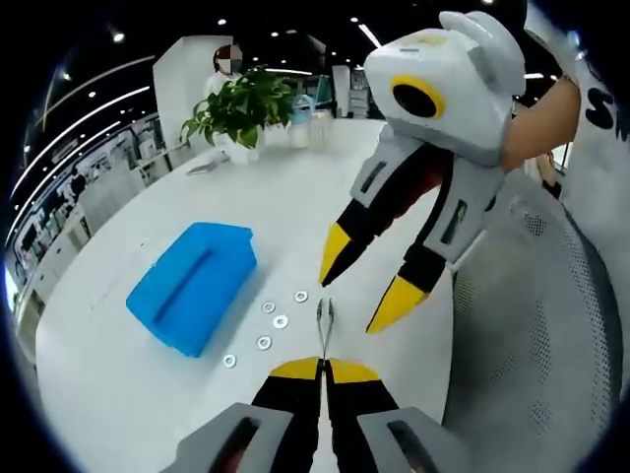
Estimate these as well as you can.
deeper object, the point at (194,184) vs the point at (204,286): the point at (194,184)
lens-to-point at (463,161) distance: 8.8 centimeters
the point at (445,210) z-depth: 10.0 centimeters
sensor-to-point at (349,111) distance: 467.2 centimeters
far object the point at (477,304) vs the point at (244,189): the point at (244,189)
